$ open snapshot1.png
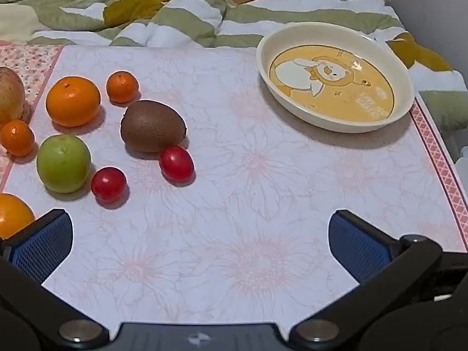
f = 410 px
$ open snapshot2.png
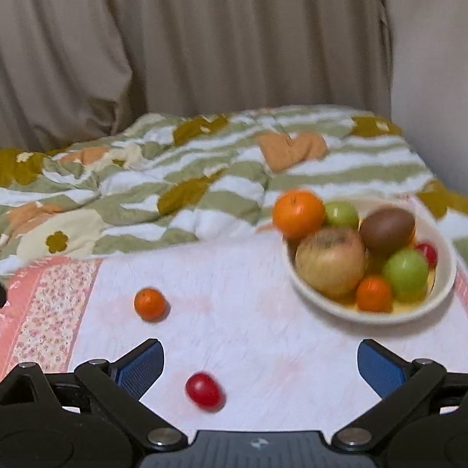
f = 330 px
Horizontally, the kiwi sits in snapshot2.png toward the right.
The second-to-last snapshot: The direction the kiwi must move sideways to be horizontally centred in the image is right.
